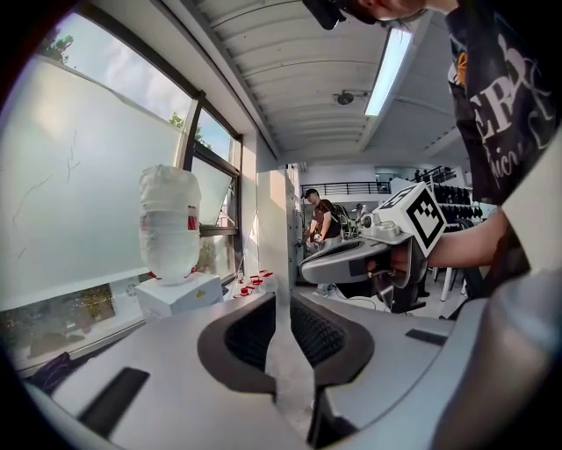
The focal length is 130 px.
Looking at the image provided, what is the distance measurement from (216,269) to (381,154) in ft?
12.913

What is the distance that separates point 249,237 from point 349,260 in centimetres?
178.5

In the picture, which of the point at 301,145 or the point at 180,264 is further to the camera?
the point at 301,145

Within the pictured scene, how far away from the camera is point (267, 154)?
2312mm

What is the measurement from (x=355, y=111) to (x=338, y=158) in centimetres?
121.1

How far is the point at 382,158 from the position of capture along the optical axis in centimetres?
241.1

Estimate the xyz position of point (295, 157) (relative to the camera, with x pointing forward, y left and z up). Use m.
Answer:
(2.873, -0.293, 1.612)

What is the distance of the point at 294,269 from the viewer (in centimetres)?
212.3

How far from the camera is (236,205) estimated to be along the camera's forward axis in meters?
1.824

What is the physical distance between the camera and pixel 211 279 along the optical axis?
1.756ft

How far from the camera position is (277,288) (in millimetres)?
1650

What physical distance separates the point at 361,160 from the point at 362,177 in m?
5.230

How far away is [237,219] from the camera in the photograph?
183.1 centimetres

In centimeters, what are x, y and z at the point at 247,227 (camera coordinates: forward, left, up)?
(183.7, 50.4, -0.3)

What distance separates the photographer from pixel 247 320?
2.95 inches

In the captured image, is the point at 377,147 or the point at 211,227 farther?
the point at 377,147

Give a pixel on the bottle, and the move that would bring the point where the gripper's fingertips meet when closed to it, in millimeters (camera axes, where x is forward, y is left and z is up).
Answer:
(168, 223), offset (282, 422, 65)
